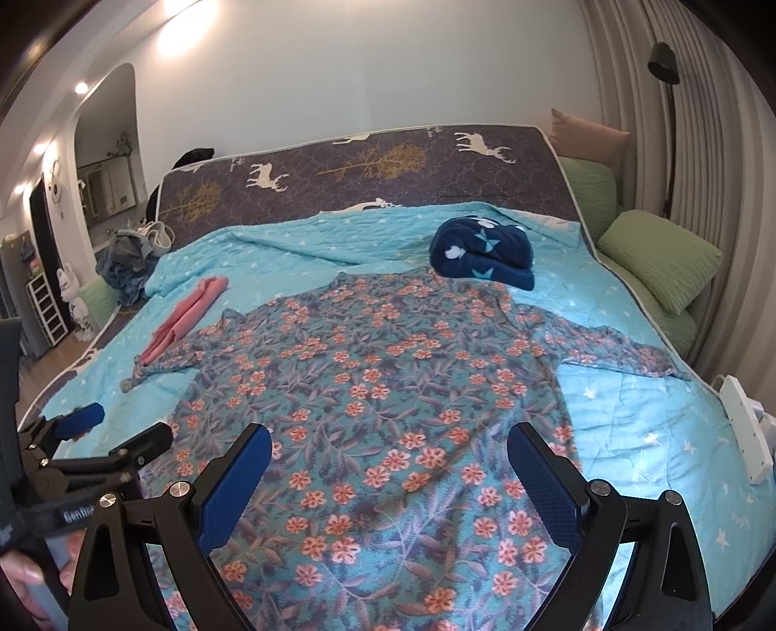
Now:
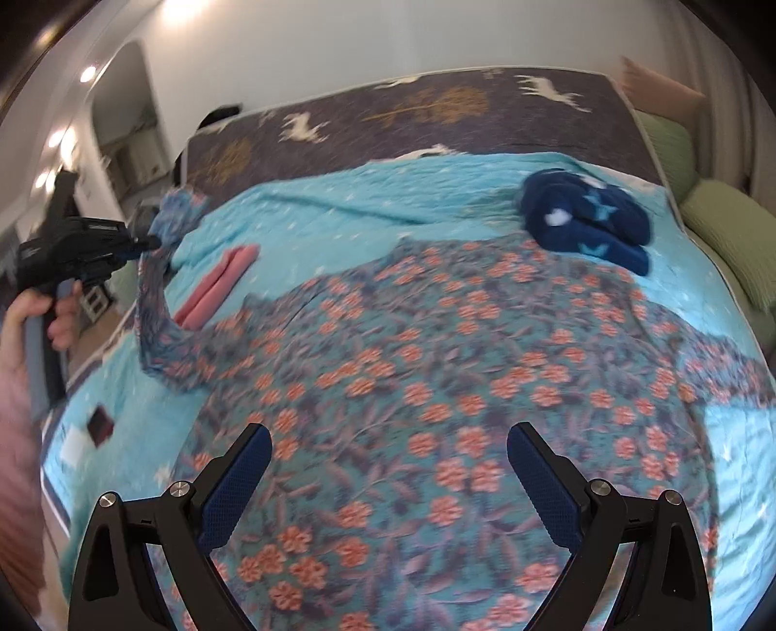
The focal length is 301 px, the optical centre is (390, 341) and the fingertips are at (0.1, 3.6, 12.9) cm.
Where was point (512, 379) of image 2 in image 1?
[401, 346]
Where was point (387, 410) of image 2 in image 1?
[322, 365]
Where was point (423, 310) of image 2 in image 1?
[349, 316]
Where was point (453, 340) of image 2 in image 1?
[367, 330]
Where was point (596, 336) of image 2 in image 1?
[466, 324]
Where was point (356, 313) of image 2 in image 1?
[305, 319]
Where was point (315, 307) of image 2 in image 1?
[276, 317]
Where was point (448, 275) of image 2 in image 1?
[369, 295]
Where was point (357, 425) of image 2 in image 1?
[303, 374]
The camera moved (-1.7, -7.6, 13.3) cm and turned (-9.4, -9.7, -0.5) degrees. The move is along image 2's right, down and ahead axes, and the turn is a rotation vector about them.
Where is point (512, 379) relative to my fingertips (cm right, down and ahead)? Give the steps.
In image 1: (401, 346)
Lens distortion: small
Corrected for the turn = (401, 346) rotated by (9.4, 9.7, 0.5) degrees = (454, 296)
Disparity in y = 296 - 379 = -83 px
Pixels from centre = 296 - 341 = -45 px
Depth = (focal length · move down - pixels from centre · move ahead) / disparity = (301 · (-7.6) - (-45) · 13.3) / (-83) = (-2287.6 - (-598.5)) / (-83) = -1689.1 / (-83) = 20.4 cm
Right of the camera ≈ 8.8 cm
Down from the camera ≈ 2.7 cm
From the fingertips = (right, down, depth) - fingertips = (8.8, 2.7, 20.4) - (0.1, 3.6, 12.9) = (8.7, -0.9, 7.5) cm
Is that point where the fingertips would close? no
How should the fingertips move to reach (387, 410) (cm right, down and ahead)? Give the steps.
In image 1: (322, 365)
Lens distortion: small
Corrected for the turn = (322, 365) rotated by (9.4, 9.7, 0.5) degrees = (374, 315)
Disparity in y = 315 - 410 = -95 px
Pixels from centre = 315 - 341 = -26 px
Depth = (focal length · move down - pixels from centre · move ahead) / disparity = (301 · (-7.6) - (-26) · 13.3) / (-95) = (-2287.6 - (-345.8)) / (-95) = -1941.8 / (-95) = 20.4 cm
Right of the camera = (x - centre x) · depth / focal length = (387 - 390) · 20.4 / 301 = -0.2 cm
Down from the camera = (y - centre y) · depth / focal length = (410 - 341) · 20.4 / 301 = 4.7 cm
From the fingertips = (right, down, depth) - fingertips = (-0.2, 4.7, 20.4) - (0.1, 3.6, 12.9) = (-0.3, 1.1, 7.5) cm
Is that point where the fingertips would close? no
